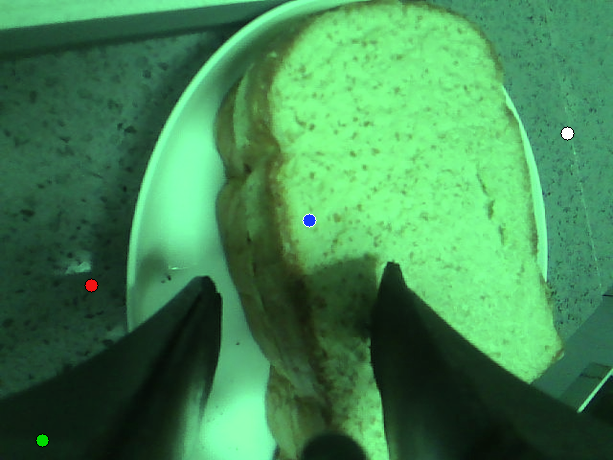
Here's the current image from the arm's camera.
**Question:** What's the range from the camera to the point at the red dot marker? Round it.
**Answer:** 13 centimeters

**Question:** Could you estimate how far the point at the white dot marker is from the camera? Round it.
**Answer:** 27 centimeters

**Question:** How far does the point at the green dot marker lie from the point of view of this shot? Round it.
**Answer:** 6 centimeters

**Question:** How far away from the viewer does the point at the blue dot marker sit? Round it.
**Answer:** 12 centimeters

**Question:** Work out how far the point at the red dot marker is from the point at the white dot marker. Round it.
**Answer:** 26 centimeters

